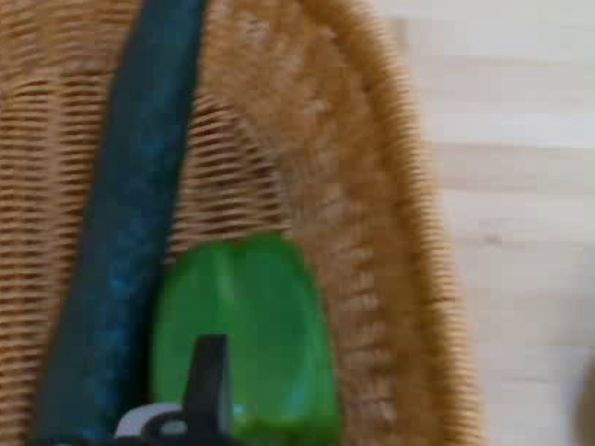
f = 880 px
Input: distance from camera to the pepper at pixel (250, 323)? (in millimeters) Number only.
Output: 307
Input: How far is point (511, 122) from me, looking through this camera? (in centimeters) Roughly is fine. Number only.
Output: 43
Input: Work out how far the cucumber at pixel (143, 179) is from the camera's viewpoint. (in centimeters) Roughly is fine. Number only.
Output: 33
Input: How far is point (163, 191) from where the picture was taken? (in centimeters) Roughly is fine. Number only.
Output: 33
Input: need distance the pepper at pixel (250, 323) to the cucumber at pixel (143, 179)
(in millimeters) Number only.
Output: 69
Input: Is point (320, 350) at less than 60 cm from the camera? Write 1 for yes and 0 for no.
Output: 1
